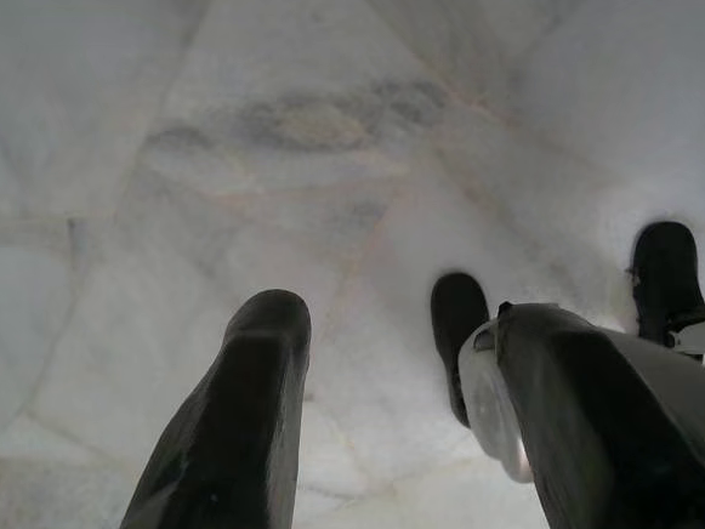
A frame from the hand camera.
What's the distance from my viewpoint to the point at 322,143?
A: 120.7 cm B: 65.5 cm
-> B
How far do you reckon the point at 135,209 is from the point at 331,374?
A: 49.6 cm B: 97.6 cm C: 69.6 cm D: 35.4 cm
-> D
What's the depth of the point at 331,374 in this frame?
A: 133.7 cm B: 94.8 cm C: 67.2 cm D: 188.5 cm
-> C
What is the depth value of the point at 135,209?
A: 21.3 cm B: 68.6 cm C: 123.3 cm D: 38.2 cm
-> B
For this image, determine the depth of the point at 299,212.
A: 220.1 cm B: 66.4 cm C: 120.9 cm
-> B
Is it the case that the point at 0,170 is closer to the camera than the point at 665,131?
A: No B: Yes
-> A
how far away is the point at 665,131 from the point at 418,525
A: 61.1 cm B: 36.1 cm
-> A
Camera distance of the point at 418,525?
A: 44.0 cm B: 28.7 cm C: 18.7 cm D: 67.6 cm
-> D
